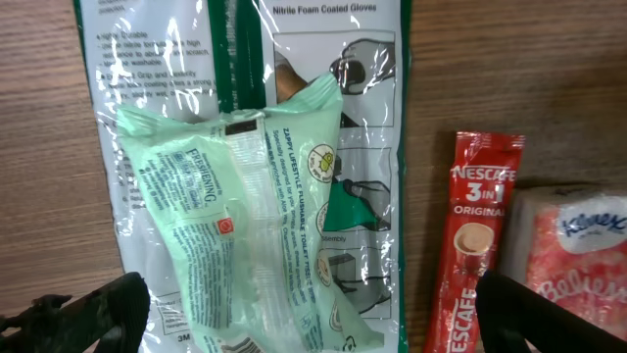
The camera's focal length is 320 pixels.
- L/R of the green package w.r.t. gripper: left
- the green package depth from viewpoint: 111 mm
- fingers-to-green package vertical offset, gripper frame: 25 mm up
